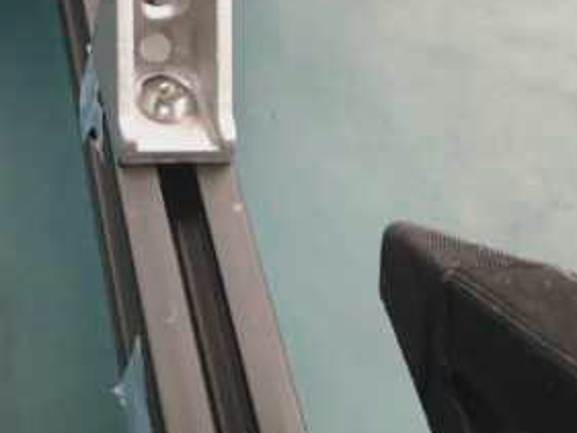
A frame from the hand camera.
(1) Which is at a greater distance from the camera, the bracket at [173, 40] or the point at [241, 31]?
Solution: The point at [241, 31]
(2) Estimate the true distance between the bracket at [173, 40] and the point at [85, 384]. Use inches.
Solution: 2.3 in
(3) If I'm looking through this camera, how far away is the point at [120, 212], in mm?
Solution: 198 mm
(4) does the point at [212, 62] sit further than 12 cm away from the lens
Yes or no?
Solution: Yes
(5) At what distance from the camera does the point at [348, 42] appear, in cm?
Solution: 29.6 cm
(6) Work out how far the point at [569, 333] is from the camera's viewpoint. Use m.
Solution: 0.120 m
